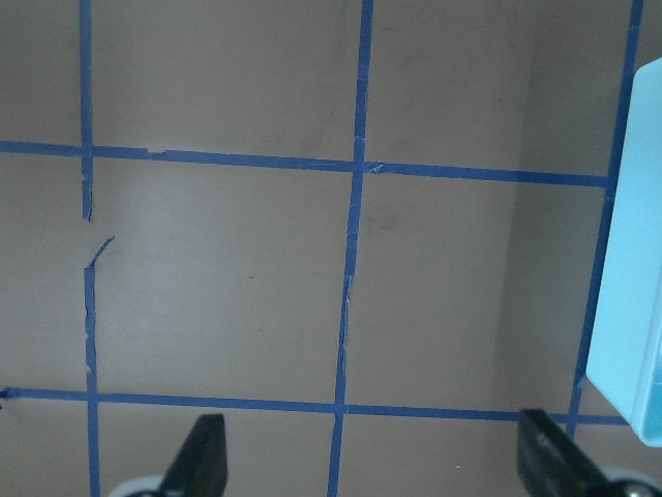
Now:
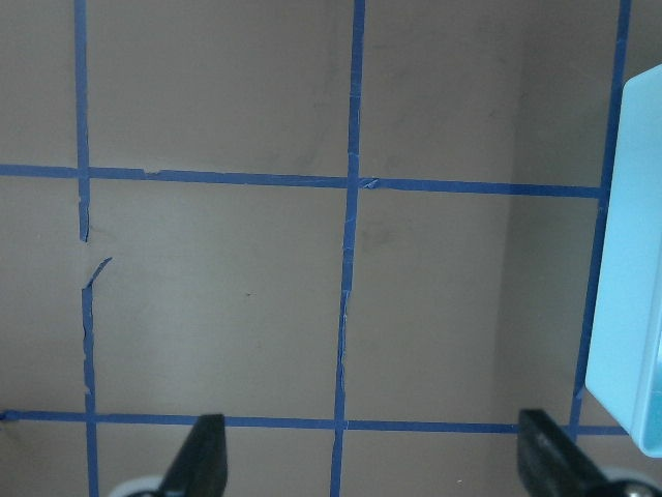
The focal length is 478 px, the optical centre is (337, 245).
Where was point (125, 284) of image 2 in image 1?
[128, 264]
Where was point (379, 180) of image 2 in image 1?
[384, 165]
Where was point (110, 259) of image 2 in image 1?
[112, 239]
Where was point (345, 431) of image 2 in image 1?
[346, 415]
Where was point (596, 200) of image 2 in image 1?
[603, 189]
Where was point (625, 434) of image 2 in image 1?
[625, 424]
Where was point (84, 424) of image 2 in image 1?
[85, 402]
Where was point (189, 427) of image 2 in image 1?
[190, 408]
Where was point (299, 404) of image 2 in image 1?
[300, 387]
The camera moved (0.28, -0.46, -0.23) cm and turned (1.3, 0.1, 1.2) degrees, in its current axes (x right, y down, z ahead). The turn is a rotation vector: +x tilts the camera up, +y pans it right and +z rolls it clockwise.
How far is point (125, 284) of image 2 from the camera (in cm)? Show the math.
In image 1: (128, 264)
Lens distortion: small
Corrected for the turn = (128, 264) rotated by (-1.3, -0.1, -1.2) degrees = (127, 279)
Parallax in y = 279 - 284 = -5 px, too small to triangulate
Depth ≈ 45.3 cm
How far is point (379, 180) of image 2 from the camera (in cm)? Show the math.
In image 1: (384, 165)
Lens distortion: small
Corrected for the turn = (384, 165) rotated by (-1.3, -0.1, -1.2) degrees = (381, 175)
Parallax in y = 175 - 180 = -5 px, too small to triangulate
Depth ≈ 44.2 cm
